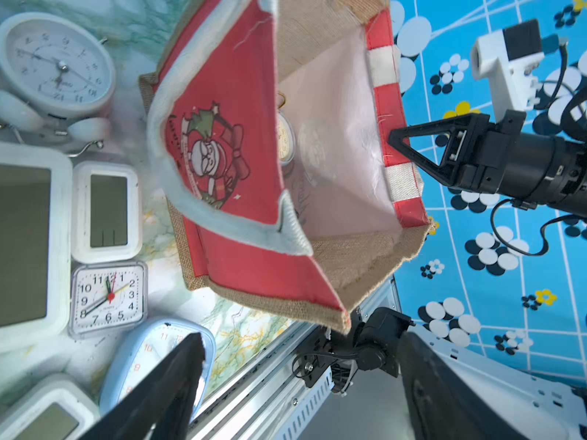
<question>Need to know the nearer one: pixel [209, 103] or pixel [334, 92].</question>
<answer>Pixel [209, 103] is nearer.</answer>
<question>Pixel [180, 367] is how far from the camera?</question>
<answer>Looks like 80 millimeters.</answer>
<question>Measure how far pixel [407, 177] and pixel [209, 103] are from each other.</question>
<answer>Around 216 millimeters.</answer>
